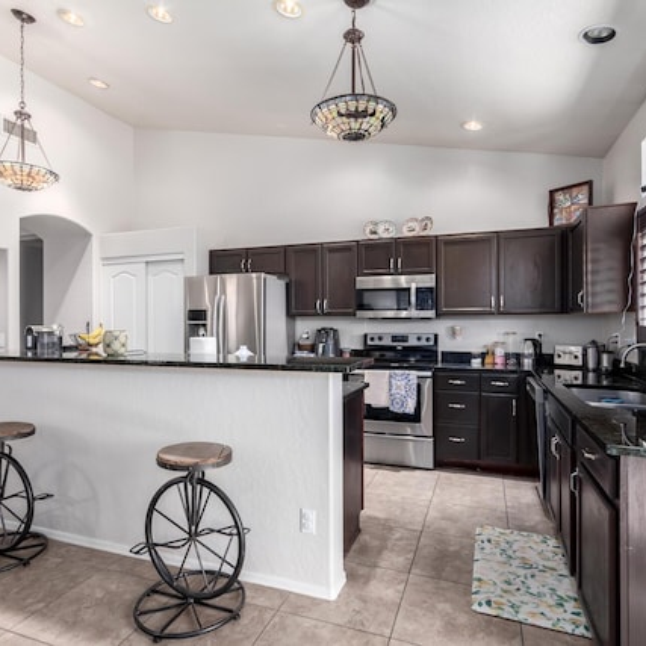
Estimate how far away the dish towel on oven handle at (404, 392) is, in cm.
428.5
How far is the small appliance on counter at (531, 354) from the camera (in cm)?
444.5
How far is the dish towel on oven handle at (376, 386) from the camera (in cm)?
436.3
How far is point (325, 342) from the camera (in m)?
5.117
